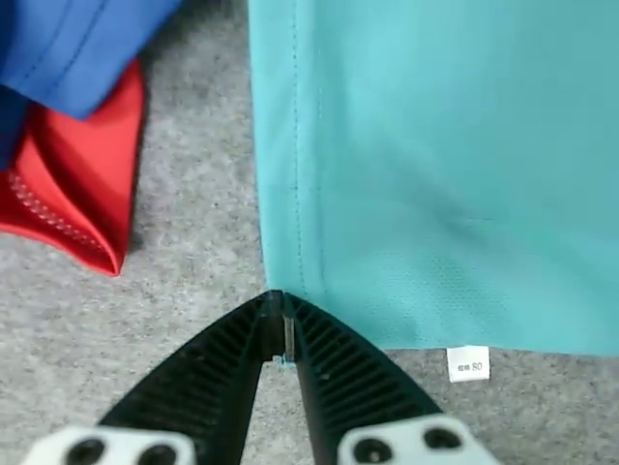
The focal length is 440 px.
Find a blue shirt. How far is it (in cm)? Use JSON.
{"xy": [68, 47], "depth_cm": 10.6}
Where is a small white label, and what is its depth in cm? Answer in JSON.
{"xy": [467, 366], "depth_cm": 17.2}
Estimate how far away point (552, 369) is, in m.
0.17
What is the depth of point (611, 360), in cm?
17.0
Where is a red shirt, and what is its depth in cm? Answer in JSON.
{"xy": [77, 183], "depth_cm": 13.6}
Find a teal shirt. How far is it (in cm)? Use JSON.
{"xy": [435, 165], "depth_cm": 13.4}
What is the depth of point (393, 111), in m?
0.13
